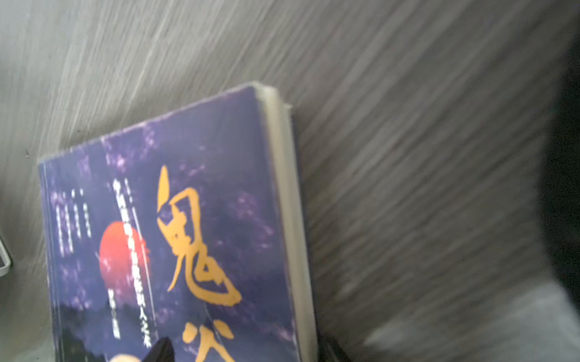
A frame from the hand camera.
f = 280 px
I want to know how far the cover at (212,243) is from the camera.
Somewhere near 3.2 in.
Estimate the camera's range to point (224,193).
Roughly 3.1 in.
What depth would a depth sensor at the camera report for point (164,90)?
4.3 in or so.
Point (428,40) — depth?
I'd say 2.8 in.
